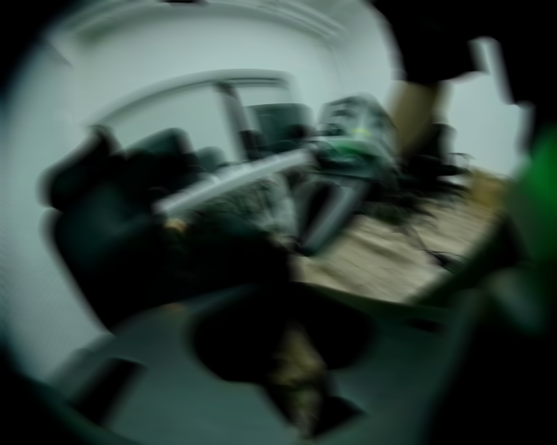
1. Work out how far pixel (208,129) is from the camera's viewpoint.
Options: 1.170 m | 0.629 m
1.170 m
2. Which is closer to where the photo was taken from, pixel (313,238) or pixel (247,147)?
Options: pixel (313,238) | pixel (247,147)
pixel (313,238)
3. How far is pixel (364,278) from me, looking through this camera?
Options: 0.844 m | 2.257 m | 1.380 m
0.844 m
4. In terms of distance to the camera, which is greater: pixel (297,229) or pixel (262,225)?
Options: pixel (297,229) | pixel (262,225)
pixel (262,225)
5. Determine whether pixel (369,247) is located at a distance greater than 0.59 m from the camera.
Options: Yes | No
Yes
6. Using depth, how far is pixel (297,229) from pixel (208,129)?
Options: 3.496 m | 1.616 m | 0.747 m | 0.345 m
1.616 m
